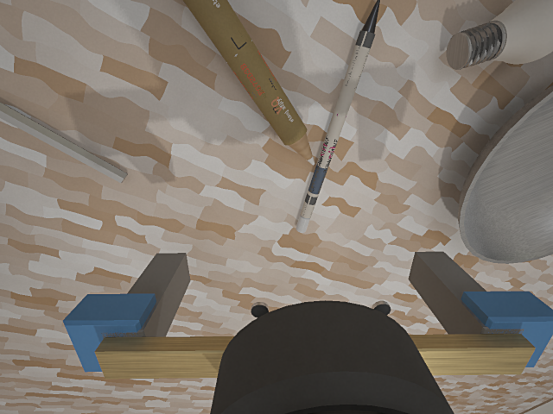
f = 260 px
Operator: Camera-to-pen @ [340, 115] range? Give it in cm. Just the number.
Robot: 14.4
Operator: Relative to the marker @ [251, 71], how far back does the bowl @ [512, 189] sit? Give it in cm. Just the number.
Robot: 7.7
Operator: Checking: how far is the spot at [205, 51] from my camera right now? Give it in cm. Just the number.
Robot: 12.6
Operator: Calculate the distance from the marker @ [251, 71] to the pen @ [340, 115]. Give it in cm. Just the number.
Robot: 5.4
